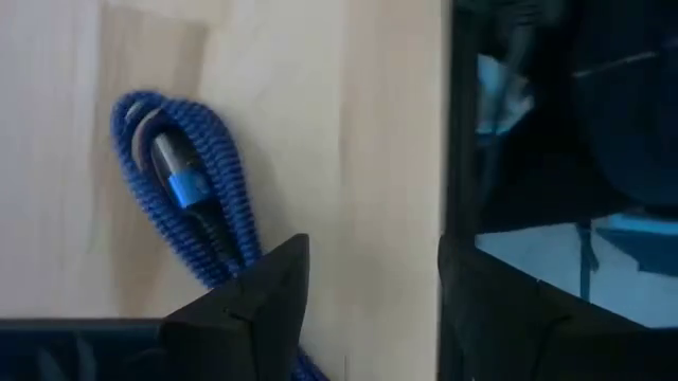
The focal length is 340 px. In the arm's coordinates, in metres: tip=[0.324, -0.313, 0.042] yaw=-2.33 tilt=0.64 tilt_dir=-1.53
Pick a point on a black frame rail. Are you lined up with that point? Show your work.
Black frame rail: at (457, 126)
Going straight down, the gripper lands at: (334, 248)
Error right in the picture ≈ 0.059 m
Error up in the picture ≈ 0.054 m
Picture right, in the arm's axes = (cos(yaw), sin(yaw)) = (cos(-2.33), sin(-2.33)) = (-0.688, -0.725)
Picture up, in the arm's axes = (-sin(yaw), cos(yaw)) = (0.725, -0.688)
Move = error right * picture right + error up * picture up = 0.059 * (-0.688, -0.725) + 0.054 * (0.725, -0.688) = (-0.001, -0.080) m
Goal = tip + move = (0.324, -0.313) + (-0.001, -0.080) = (0.323, -0.393) m
Distance to move = sqrt((-0.001)^2 + (-0.080)^2) = 0.080 m
Lined up (within 0.02 m)? 0.080 >= 0.02, so no
